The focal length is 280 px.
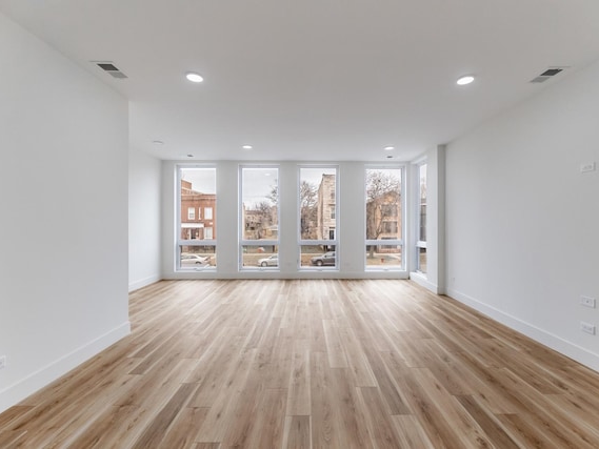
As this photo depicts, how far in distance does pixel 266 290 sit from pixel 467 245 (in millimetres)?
3808

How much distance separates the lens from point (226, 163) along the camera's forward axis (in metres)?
7.06

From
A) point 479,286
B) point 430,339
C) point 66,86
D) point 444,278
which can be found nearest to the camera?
point 66,86

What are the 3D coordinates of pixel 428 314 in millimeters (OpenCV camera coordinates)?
(1933, 1347, 4127)

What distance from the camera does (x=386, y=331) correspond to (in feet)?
11.4

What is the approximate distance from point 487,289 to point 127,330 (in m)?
4.88

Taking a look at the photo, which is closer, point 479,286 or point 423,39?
point 423,39

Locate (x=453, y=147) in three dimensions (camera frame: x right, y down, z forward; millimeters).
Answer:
(2861, -1425, 5127)

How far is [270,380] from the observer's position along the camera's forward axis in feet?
8.02

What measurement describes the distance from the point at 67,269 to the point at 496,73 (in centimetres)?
453

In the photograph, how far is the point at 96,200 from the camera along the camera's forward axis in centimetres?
309

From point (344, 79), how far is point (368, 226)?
4623 mm

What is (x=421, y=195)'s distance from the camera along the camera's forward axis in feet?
21.7

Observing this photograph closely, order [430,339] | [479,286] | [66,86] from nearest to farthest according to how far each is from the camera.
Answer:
[66,86] → [430,339] → [479,286]

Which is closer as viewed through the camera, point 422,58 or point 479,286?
point 422,58

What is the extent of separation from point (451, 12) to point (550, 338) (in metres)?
3.36

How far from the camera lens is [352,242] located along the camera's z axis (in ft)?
23.0

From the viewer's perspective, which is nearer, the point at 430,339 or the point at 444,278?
the point at 430,339

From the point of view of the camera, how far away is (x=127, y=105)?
11.8 ft

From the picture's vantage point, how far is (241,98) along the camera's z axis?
345 cm

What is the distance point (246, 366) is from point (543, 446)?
87.6 inches

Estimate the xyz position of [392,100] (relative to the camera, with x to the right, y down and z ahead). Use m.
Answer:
(1.14, -1.51, 3.41)

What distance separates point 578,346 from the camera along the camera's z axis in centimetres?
265
